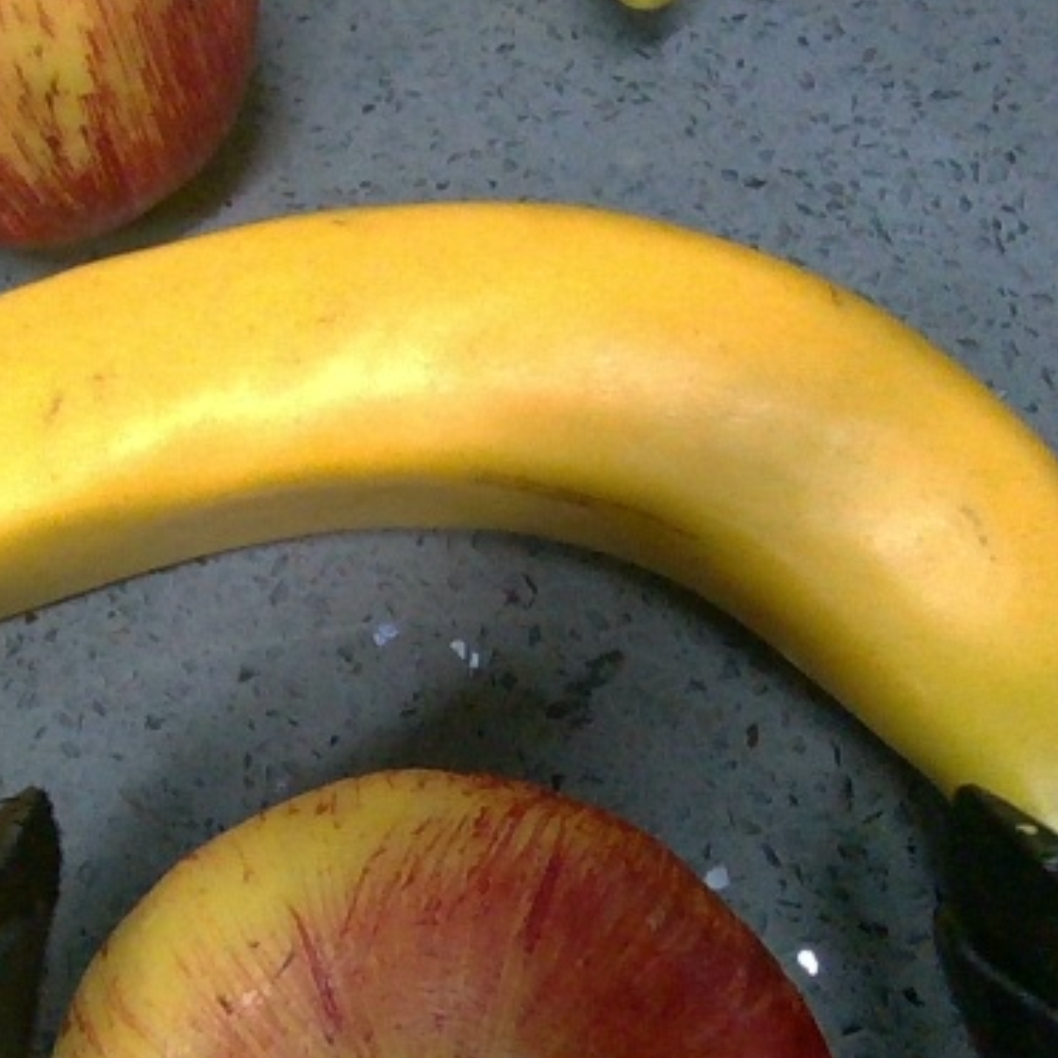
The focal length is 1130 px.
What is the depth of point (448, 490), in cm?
13.1
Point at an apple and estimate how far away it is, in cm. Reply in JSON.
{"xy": [431, 1000], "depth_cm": 7.9}
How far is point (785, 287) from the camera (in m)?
0.12
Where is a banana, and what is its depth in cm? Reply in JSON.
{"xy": [646, 391], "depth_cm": 11.9}
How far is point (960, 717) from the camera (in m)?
0.11
